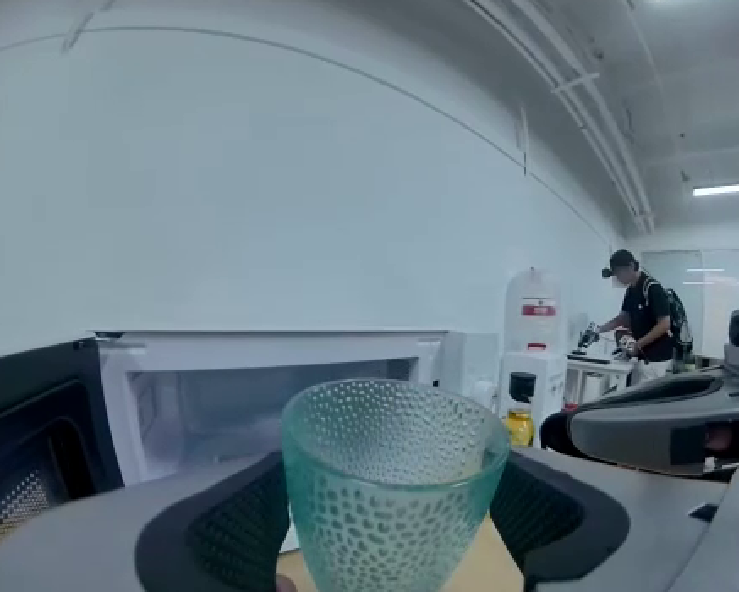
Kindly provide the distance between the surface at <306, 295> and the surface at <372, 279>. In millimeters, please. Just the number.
264
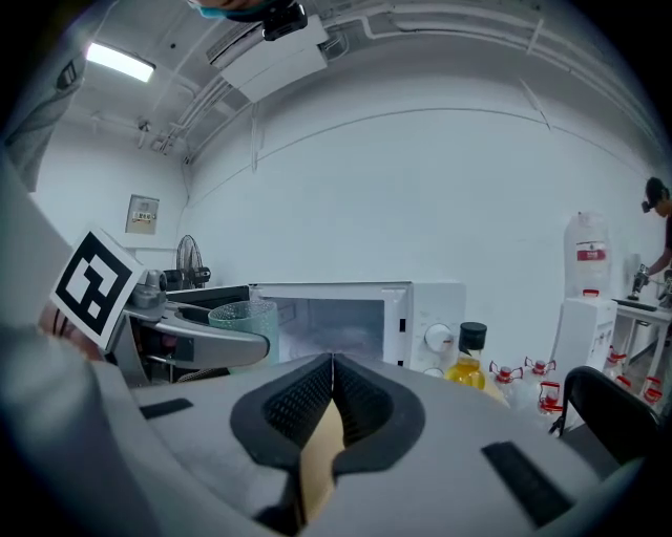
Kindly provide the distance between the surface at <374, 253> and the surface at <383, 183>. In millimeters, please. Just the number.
429
